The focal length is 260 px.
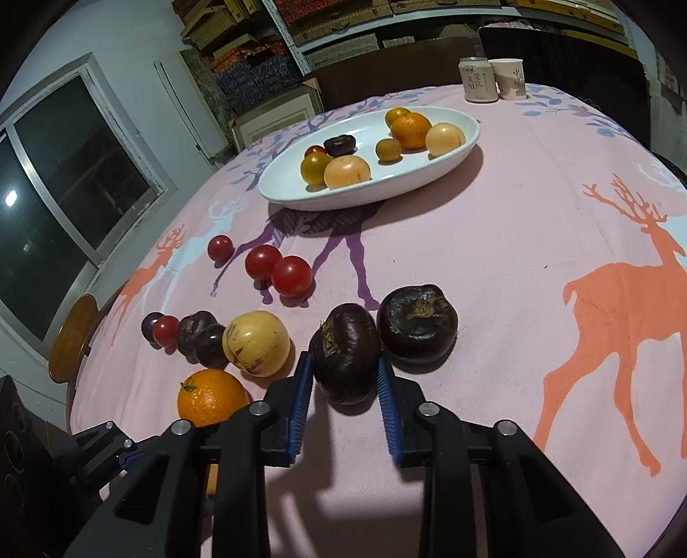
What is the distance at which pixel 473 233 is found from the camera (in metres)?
0.164

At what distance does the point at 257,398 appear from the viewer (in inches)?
5.75

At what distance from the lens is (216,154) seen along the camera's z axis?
4.459 feet

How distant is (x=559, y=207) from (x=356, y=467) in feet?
0.719

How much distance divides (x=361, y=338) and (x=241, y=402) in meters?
0.077

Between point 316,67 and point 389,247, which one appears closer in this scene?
point 389,247

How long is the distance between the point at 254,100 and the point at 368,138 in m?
1.517

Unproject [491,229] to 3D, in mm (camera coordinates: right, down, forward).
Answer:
(100, -43, 159)

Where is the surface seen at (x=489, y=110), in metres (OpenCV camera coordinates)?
(0.237, -0.301, 0.310)

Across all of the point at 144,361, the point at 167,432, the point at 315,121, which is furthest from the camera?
the point at 315,121

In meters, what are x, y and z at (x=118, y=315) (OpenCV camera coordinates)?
(-0.346, 0.035, 0.291)

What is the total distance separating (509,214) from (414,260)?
83 millimetres

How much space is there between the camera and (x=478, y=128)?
19.6 centimetres

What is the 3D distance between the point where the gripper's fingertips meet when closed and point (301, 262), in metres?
0.081

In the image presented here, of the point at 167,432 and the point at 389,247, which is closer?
the point at 167,432

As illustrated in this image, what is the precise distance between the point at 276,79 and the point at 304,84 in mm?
265

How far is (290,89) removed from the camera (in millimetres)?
1101

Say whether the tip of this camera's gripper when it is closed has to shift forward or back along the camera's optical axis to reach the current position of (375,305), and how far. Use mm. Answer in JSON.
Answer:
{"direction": "forward", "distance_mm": 30}

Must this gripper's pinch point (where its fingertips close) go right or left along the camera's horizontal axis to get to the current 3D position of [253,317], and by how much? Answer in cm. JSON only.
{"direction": "left", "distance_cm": 5.2}

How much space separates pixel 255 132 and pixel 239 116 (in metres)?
0.172

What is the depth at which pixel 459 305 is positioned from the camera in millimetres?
136

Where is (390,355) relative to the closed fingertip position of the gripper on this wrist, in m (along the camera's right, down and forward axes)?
(0.022, -0.004, 0.004)

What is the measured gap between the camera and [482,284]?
0.452 ft

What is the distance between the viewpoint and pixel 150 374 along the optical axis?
0.649 ft

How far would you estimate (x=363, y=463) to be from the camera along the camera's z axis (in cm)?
10.3

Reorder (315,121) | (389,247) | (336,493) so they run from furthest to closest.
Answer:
1. (315,121)
2. (389,247)
3. (336,493)

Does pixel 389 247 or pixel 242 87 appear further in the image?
pixel 242 87
